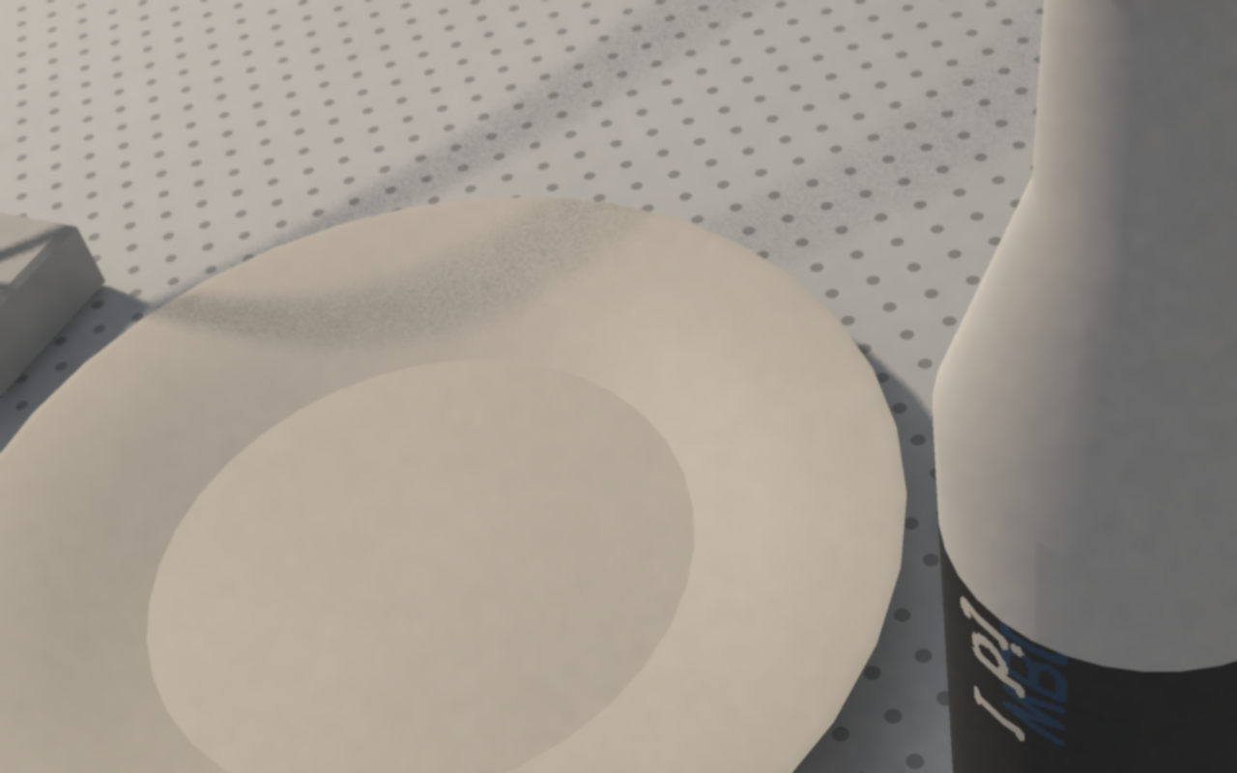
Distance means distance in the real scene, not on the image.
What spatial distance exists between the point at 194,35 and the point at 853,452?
35.4 cm

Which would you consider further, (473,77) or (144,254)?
(473,77)

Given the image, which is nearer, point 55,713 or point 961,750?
point 961,750

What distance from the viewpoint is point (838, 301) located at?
45.9cm

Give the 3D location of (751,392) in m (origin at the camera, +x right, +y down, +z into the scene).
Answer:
(0.034, 0.002, 0.423)

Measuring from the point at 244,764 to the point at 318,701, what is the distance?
0.022 m

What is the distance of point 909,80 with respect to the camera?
0.526 meters

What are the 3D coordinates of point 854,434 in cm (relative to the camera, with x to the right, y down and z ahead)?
(5.8, 1.2, 39.8)

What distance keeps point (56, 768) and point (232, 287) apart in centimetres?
15.8

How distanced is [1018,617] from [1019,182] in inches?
10.76

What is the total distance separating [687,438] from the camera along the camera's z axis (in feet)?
1.392

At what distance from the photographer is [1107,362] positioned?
20.1 cm

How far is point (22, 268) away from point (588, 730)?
24.2cm

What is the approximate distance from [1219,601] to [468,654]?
21.2cm

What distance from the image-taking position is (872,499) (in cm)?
38.2

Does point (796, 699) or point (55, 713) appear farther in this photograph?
point (55, 713)

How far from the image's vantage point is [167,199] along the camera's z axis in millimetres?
552

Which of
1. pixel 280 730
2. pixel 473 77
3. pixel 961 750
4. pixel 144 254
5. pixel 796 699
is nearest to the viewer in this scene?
pixel 961 750

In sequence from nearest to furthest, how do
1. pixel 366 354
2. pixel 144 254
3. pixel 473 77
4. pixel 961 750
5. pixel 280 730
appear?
pixel 961 750 < pixel 280 730 < pixel 366 354 < pixel 144 254 < pixel 473 77

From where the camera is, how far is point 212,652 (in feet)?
1.323

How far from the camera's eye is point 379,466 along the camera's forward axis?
17.28 inches

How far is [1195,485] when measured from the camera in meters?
0.204

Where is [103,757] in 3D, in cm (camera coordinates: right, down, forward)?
(-12.0, 8.6, 37.9)
